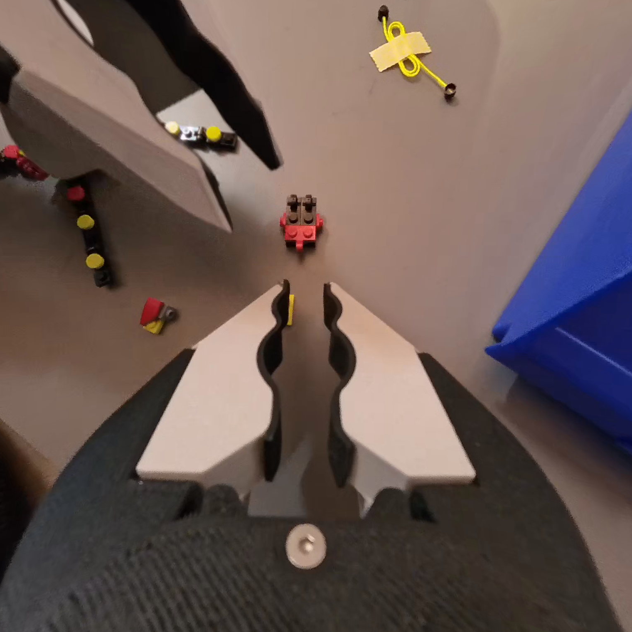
The small red-and-black brick assembly near column 301, row 221 is at a depth of 17.6 cm.
Between the small red-and-black brick assembly near column 301, row 221 and pixel column 616, row 75, the distance is 20.3 cm.
In this image, the depth of pixel column 579, row 519 is roughly 15.6 cm.
The estimated depth of pixel column 33, row 59 from the camera is 7.4 cm.
In this image, the depth of pixel column 619, row 284 is roughly 8.3 cm.
